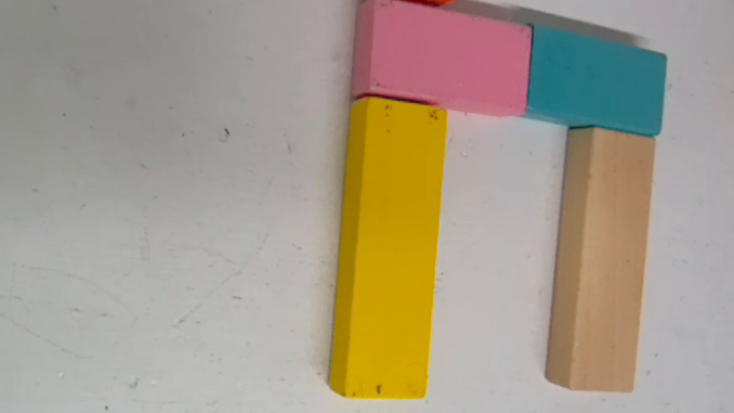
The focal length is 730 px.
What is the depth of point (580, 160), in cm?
26.2
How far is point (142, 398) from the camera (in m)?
0.221
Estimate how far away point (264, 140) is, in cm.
23.1
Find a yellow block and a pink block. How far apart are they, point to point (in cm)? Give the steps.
Yellow block: at (393, 132), depth: about 23.0 cm
Pink block: at (429, 55), depth: about 23.3 cm
Difference across the image: about 2.6 cm
Depth difference = 23.3 - 23.0 = 0.3 cm
Straight-line distance = sqrt(difference across the image^2 + depth difference^2) = sqrt(2.6^2 + 0.3^2) = 2.6 cm
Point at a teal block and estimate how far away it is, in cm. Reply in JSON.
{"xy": [595, 82], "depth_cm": 25.5}
